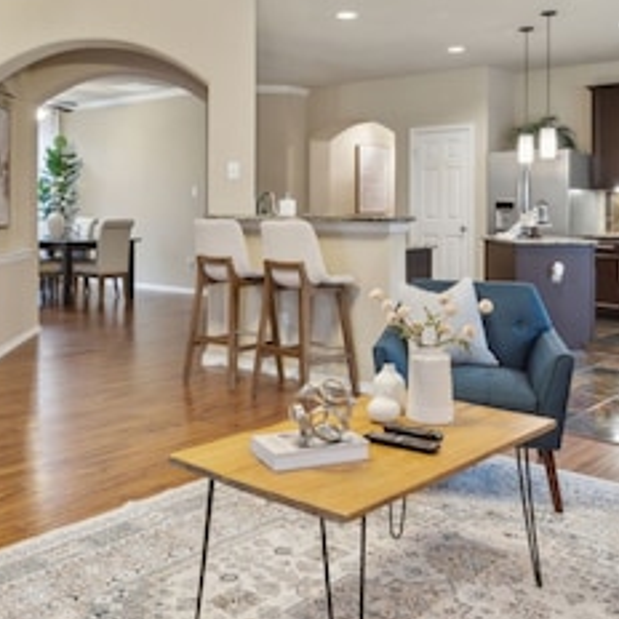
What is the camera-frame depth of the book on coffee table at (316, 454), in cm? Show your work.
Opposite edges: (251, 450), (370, 446)
Physical span across the view ~ 31.4 cm
Span in pixels = sqrt((370 - 251)**2 + (450 - 446)**2) = 119 px
Focal length ~ 780 px
Depth = focal length * physical span / span in pixels = 780 * 31.4 / 119 = 205.8 cm
